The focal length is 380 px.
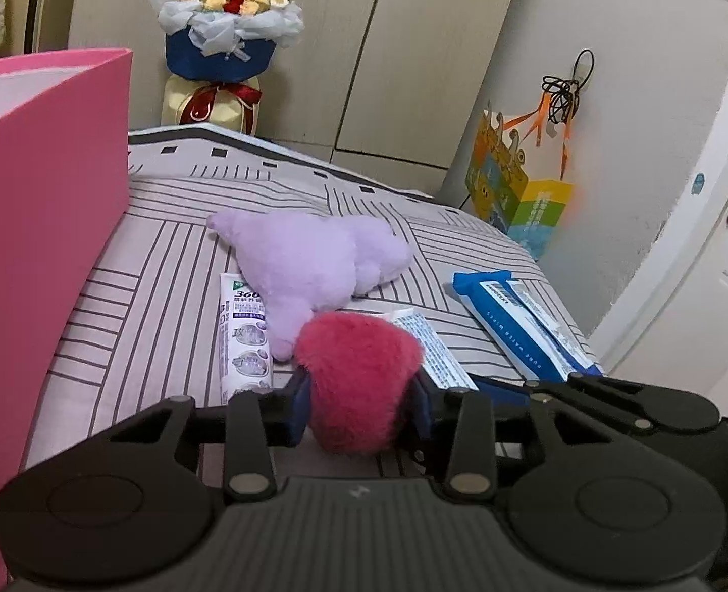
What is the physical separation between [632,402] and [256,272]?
7.51 inches

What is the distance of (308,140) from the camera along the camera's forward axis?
2.822 feet

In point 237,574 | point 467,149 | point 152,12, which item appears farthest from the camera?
point 467,149

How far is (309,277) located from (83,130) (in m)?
0.136

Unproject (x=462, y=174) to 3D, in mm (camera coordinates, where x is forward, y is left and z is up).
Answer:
(965, -268, 330)

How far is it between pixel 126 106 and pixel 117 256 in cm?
9.3

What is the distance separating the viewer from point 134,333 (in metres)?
0.160

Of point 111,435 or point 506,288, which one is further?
point 506,288

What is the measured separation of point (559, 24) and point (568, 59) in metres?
0.119

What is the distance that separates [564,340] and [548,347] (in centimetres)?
3.7

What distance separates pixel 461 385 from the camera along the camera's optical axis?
0.173m

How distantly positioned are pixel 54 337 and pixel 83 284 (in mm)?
42

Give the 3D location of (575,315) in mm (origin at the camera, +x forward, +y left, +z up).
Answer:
(590, -372, -37)

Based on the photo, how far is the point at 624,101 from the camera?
1.536 feet

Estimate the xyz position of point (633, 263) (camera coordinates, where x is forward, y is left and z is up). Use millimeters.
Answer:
(477, -421, 48)

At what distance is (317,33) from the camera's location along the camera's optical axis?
68.3cm

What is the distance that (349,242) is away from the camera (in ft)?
0.674

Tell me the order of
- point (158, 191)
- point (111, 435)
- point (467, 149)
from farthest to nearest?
point (467, 149)
point (158, 191)
point (111, 435)

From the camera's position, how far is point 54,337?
12.9 cm

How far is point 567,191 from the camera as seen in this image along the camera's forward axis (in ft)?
1.854

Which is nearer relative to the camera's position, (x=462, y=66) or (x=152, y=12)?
(x=152, y=12)

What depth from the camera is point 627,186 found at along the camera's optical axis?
484 mm

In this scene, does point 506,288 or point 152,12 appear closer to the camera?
point 506,288
